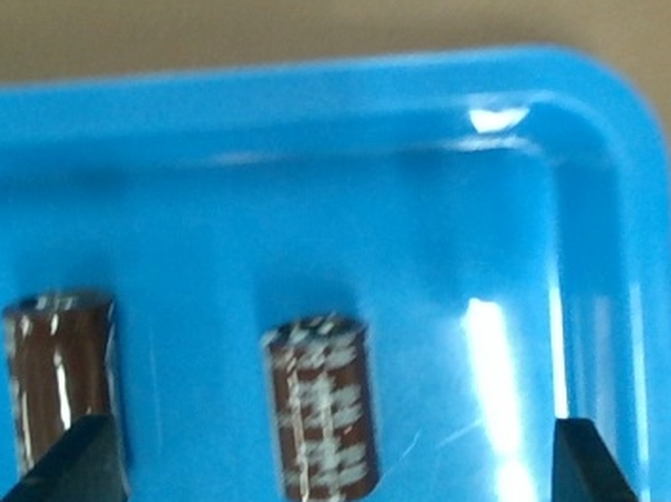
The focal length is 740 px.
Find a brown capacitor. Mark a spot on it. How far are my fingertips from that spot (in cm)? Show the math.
Where the fingertips would meet: pixel (336, 457), depth: about 16.4 cm
Brown capacitor: pixel (322, 411), depth: about 20.0 cm
Ahead = object depth - fingertip depth = 20.0 - 16.4 = 3.6 cm
Right of the fingertips: about -0.6 cm
Down from the fingertips: about 0.1 cm
Total distance = sqrt(ahead^2 + right^2 + down^2) = sqrt(3.6^2 + (-0.6)^2 + 0.1^2) = 3.7 cm
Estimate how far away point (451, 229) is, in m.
0.221
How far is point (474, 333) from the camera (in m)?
0.224
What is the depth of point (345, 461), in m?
0.203
